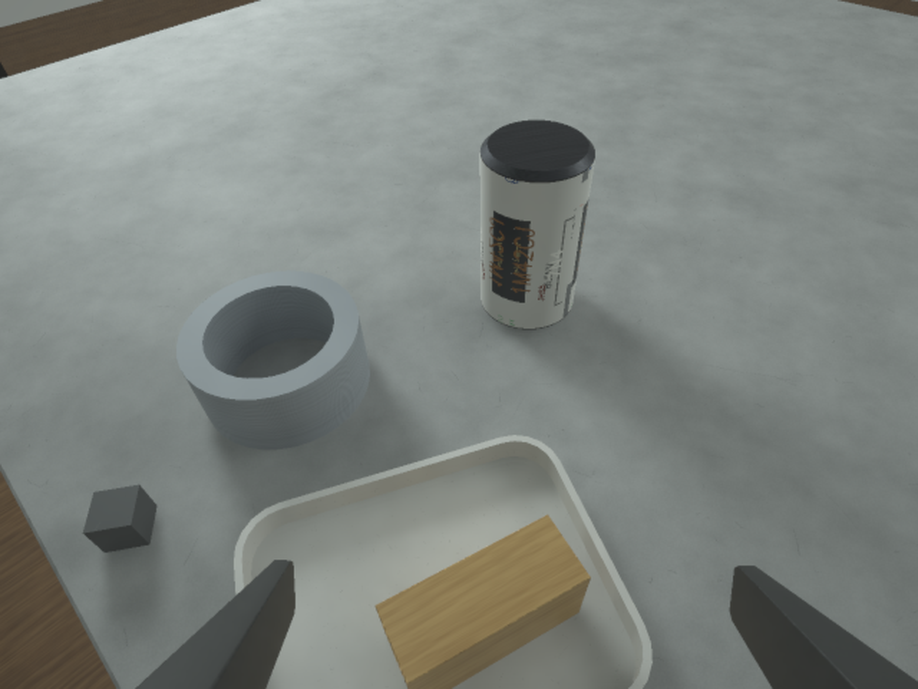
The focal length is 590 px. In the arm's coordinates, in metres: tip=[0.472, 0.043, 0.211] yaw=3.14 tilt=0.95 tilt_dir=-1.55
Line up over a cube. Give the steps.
Cube: pixel (121, 518)
Spot straight below the gripper: below the image
Offset right in the image ≈ -0.183 m
Offset up in the image ≈ 0.091 m
Image right, in the arm's axes = (cos(yaw), sin(yaw)) = (cos(3.14), sin(3.14)) = (-1.000, 0.002)
Image up, in the arm's axes = (-sin(yaw), cos(yaw)) = (-0.002, -1.000)
Move = offset right × image right + offset up × image up = -0.183 × (-1.000, 0.002) + 0.091 × (-0.002, -1.000) = (0.183, -0.091) m
Target = tip + move = (0.472, 0.043) + (0.183, -0.091) = (0.655, -0.048) m
Length of the move = √(0.183² + (-0.091)²) = 0.204 m
Already lined up (within 0.02 m)? 0.204 ≥ 0.02, so no
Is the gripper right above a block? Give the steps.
Block: pixel (484, 606)
Spot straight below the gripper: below the image
Offset right in the image ≈ -0.004 m
Offset up in the image ≈ 0.041 m
Image right, in the arm's axes = (cos(yaw), sin(yaw)) = (cos(3.14), sin(3.14)) = (-1.000, 0.002)
Image up, in the arm's axes = (-sin(yaw), cos(yaw)) = (-0.002, -1.000)
Move = offset right × image right + offset up × image up = -0.004 × (-1.000, 0.002) + 0.041 × (-0.002, -1.000) = (0.004, -0.041) m
Target = tip + move = (0.472, 0.043) + (0.004, -0.041) = (0.476, 0.002) m
Length of the move = √(0.004² + (-0.041)²) = 0.041 m
Lined up (within 0.02 m)? 0.041 ≥ 0.02, so no
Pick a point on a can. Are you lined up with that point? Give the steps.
Can: pixel (532, 220)
Spot straight below the gripper: below the image
Offset right in the image ≈ 0.028 m
Offset up in the image ≈ 0.237 m
Image right, in the arm's axes = (cos(yaw), sin(yaw)) = (cos(3.14), sin(3.14)) = (-1.000, 0.002)
Image up, in the arm's axes = (-sin(yaw), cos(yaw)) = (-0.002, -1.000)
Move = offset right × image right + offset up × image up = 0.028 × (-1.000, 0.002) + 0.237 × (-0.002, -1.000) = (-0.028, -0.237) m
Target = tip + move = (0.472, 0.043) + (-0.028, -0.237) = (0.444, -0.194) m
Length of the move = √((-0.028)² + (-0.237)²) = 0.239 m
Lined up (within 0.02 m)? 0.239 ≥ 0.02, so no
